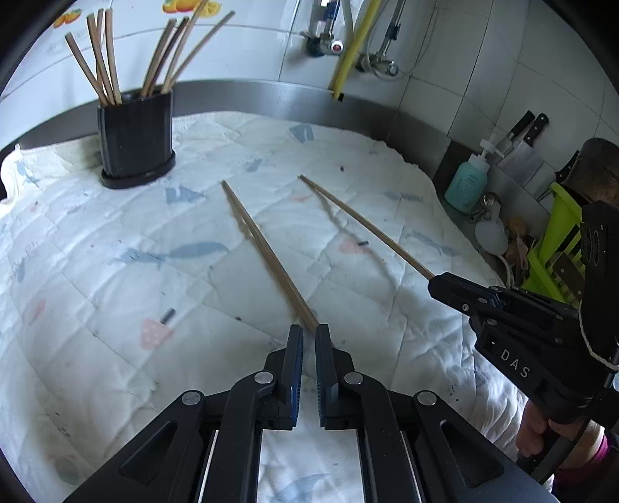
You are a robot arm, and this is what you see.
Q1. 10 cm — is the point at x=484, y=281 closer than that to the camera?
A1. no

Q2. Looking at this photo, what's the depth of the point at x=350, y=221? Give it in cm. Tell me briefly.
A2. 25.4 cm.

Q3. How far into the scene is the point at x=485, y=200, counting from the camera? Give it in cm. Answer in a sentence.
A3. Its depth is about 49.6 cm.

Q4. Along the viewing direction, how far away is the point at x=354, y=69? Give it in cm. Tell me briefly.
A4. Estimated at 36.2 cm.

